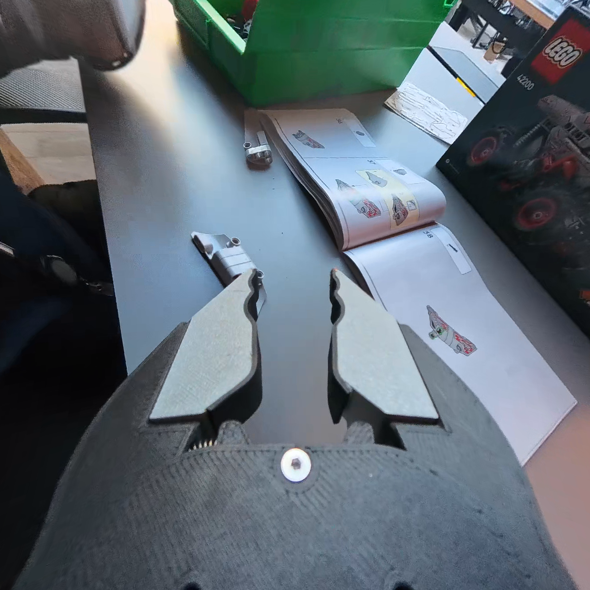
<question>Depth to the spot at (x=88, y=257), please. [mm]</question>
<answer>About 274 mm.</answer>
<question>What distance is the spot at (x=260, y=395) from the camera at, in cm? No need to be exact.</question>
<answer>8 cm or so.</answer>
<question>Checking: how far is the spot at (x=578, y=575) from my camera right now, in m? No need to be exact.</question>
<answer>It's about 0.15 m away.</answer>
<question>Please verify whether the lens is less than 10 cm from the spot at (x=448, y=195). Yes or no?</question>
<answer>no</answer>
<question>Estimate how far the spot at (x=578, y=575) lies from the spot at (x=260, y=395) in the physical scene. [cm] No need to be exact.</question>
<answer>They're about 24 cm apart.</answer>
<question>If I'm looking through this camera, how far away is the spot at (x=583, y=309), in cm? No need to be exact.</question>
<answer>The spot at (x=583, y=309) sits about 24 cm away.</answer>
